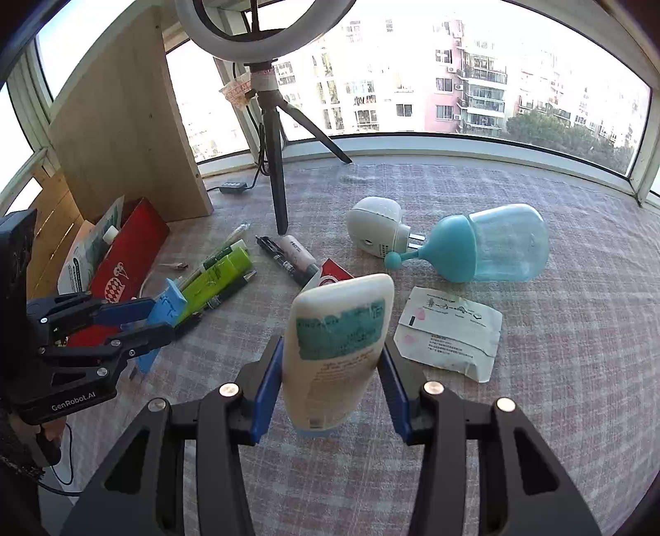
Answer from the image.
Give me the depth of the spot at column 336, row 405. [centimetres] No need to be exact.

10

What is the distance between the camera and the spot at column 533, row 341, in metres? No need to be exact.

0.18

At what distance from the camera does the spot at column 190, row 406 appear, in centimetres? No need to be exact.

7

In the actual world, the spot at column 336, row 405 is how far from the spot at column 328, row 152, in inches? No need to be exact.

16

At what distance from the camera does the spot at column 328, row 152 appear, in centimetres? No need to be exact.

41

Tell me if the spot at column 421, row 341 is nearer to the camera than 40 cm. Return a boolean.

true

